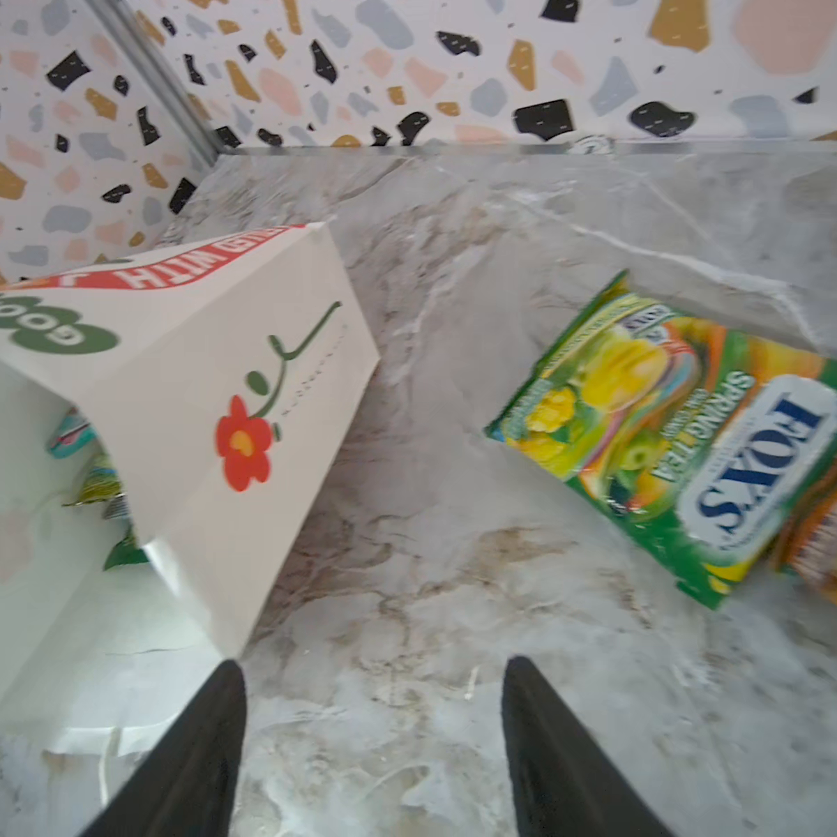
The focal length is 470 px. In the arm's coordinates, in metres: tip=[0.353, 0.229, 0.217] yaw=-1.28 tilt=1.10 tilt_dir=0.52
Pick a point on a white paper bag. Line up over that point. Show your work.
White paper bag: at (210, 350)
Spot straight below the gripper: (523, 722)
Offset right in the picture ≈ -0.078 m
Offset up in the picture ≈ 0.119 m
Picture right, in the arm's axes = (cos(yaw), sin(yaw)) = (cos(-1.28), sin(-1.28)) = (0.287, -0.958)
Picture up, in the arm's axes = (-sin(yaw), cos(yaw)) = (0.958, 0.287)
Move = offset right × picture right + offset up × picture up = -0.078 × (0.287, -0.958) + 0.119 × (0.958, 0.287) = (0.092, 0.109) m
New position = tip + move = (0.353, 0.229) + (0.092, 0.109) = (0.445, 0.338) m
Length of the move = √(0.092² + 0.109²) = 0.143 m
Lined up to begin with (within 0.02 m)? 0.143 ≥ 0.02, so no
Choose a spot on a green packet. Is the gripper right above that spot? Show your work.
Green packet: at (688, 420)
Spot straight below the gripper: (523, 722)
Offset right in the picture ≈ 0.113 m
Offset up in the picture ≈ 0.124 m
Picture right, in the arm's axes = (cos(yaw), sin(yaw)) = (cos(-1.28), sin(-1.28)) = (0.287, -0.958)
Picture up, in the arm's axes = (-sin(yaw), cos(yaw)) = (0.958, 0.287)
Move = offset right × picture right + offset up × picture up = 0.113 × (0.287, -0.958) + 0.124 × (0.958, 0.287) = (0.151, -0.073) m
New position = tip + move = (0.353, 0.229) + (0.151, -0.073) = (0.504, 0.156) m
Length of the move = √(0.151² + (-0.073)²) = 0.168 m
Lined up (within 0.02 m)? 0.168 ≥ 0.02, so no
